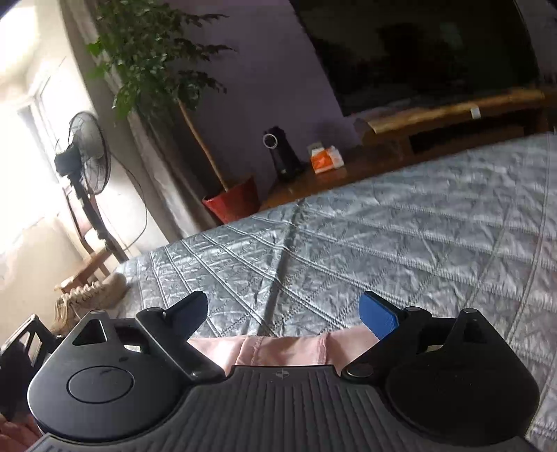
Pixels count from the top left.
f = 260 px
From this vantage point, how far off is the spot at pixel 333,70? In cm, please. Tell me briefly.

Roughly 85.3 cm.

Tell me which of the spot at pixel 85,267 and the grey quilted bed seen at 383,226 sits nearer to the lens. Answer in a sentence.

It's the grey quilted bed seen at 383,226.

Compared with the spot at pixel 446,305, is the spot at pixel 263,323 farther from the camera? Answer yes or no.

Yes

